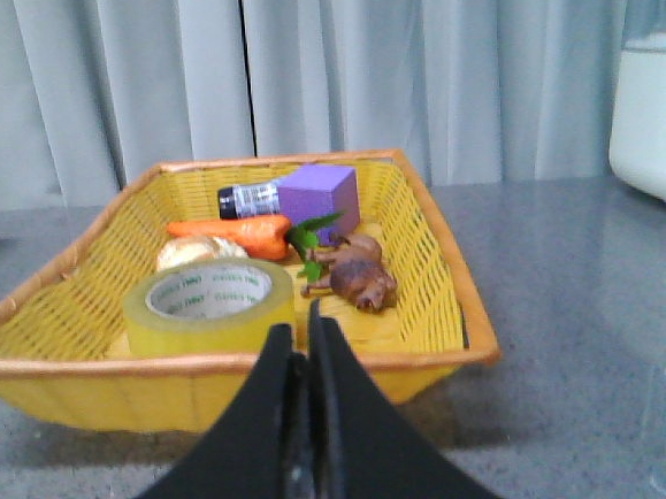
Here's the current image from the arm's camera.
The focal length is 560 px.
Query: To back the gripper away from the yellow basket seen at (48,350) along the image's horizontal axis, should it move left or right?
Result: right
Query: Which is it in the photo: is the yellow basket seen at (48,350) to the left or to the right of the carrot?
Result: left
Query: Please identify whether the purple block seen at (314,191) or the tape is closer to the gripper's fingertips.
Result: the tape
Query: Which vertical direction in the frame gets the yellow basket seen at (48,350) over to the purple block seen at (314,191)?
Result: up
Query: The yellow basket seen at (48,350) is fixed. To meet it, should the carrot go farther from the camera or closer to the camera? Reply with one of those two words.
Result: closer
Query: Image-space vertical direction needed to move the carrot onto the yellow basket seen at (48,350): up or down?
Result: down
